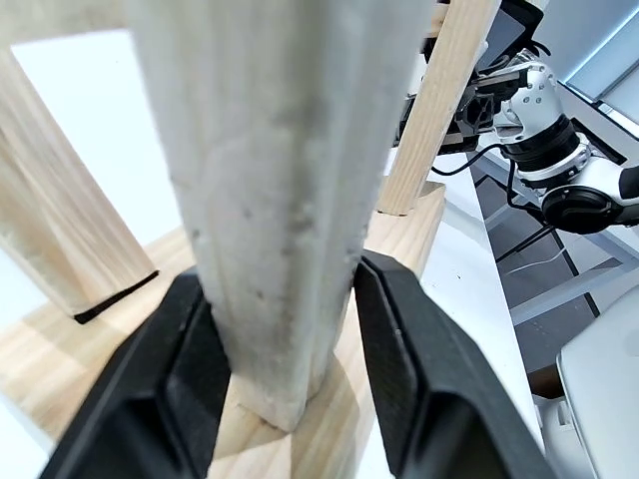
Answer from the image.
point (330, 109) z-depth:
43mm
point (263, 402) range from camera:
91mm
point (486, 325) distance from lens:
282mm
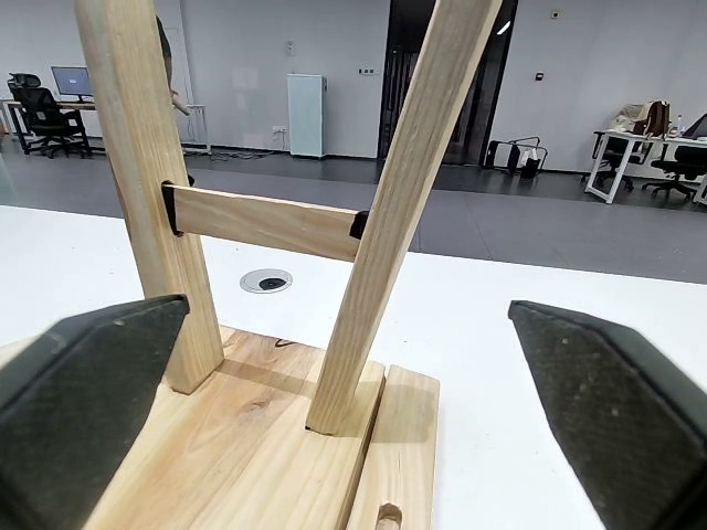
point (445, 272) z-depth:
419mm
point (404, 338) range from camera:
301mm
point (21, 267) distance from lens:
379mm
